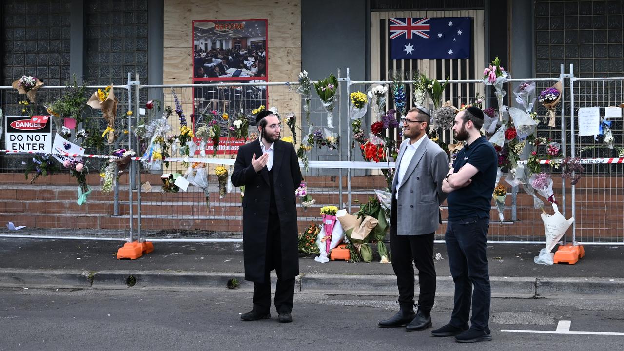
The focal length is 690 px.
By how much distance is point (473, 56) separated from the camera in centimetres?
1249

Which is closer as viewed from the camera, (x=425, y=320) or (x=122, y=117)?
(x=425, y=320)

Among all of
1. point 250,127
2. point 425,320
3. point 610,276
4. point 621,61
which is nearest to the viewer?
point 425,320

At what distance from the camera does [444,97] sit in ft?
41.0

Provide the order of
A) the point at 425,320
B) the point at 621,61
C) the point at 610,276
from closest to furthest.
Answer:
the point at 425,320
the point at 610,276
the point at 621,61

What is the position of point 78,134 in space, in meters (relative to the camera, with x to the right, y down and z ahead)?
(-3.26, -0.57, 9.62)

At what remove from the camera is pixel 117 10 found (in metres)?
13.2

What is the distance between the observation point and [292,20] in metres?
12.6

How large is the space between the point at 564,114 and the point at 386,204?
2.55 metres

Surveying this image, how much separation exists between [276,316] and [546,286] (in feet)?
10.4

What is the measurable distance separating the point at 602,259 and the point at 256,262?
4.91 metres

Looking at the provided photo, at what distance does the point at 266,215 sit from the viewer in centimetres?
648

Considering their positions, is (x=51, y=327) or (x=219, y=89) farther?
(x=219, y=89)

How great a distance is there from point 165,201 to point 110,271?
2427 mm

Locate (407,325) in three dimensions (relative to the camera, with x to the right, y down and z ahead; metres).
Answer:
(0.84, 1.33, 6.12)

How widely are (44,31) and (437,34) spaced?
751 centimetres

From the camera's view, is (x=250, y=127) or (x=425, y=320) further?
(x=250, y=127)

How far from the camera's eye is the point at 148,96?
11883 mm

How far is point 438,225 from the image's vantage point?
6.09 meters

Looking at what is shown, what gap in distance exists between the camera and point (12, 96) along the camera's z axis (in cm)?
1306

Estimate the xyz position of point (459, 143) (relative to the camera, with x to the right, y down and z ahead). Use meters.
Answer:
(1.89, -0.41, 8.83)

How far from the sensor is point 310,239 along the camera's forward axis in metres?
9.44

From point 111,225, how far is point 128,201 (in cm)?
49
